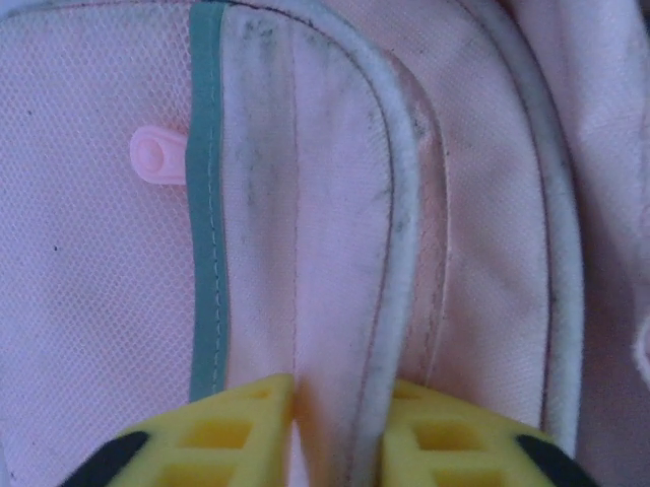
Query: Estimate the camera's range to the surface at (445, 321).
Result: About 8.3 cm.
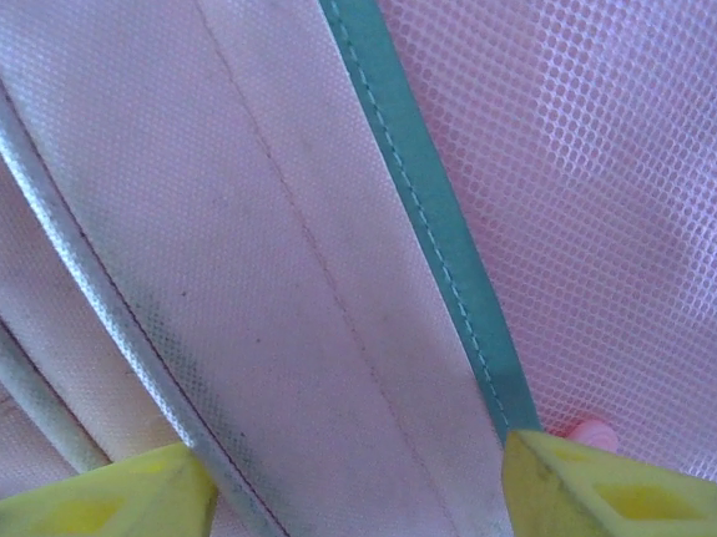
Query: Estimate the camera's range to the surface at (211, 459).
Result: About 8.5 cm.
